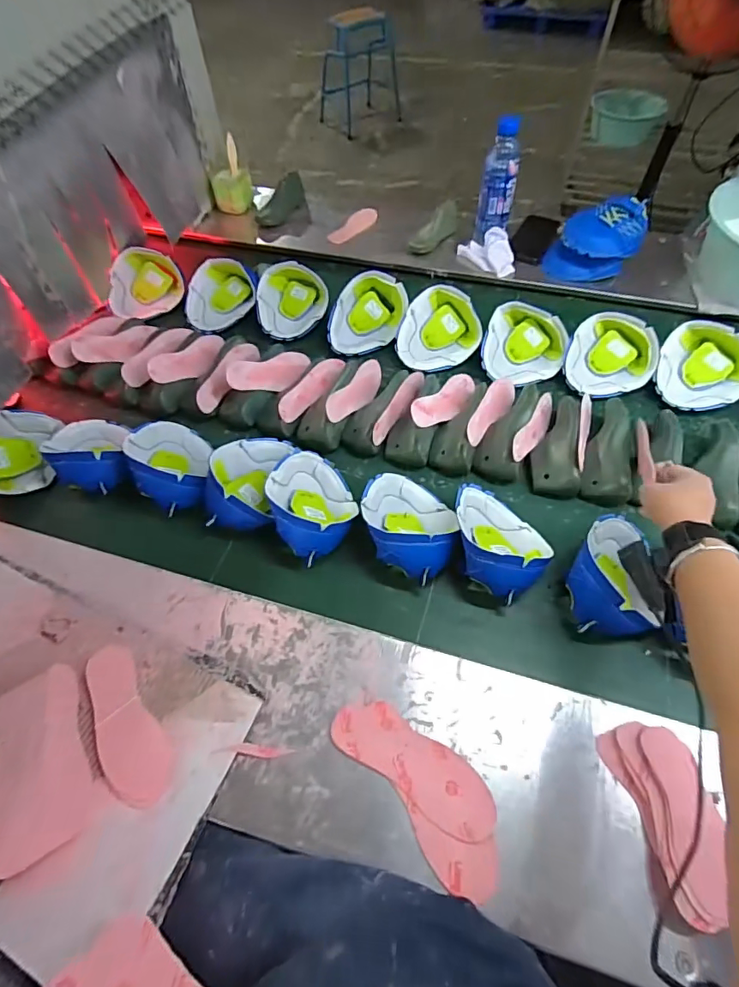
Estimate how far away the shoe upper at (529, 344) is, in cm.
85.3
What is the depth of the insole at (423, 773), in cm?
52.5
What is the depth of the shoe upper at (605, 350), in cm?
83.5
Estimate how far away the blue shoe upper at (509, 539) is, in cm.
65.4
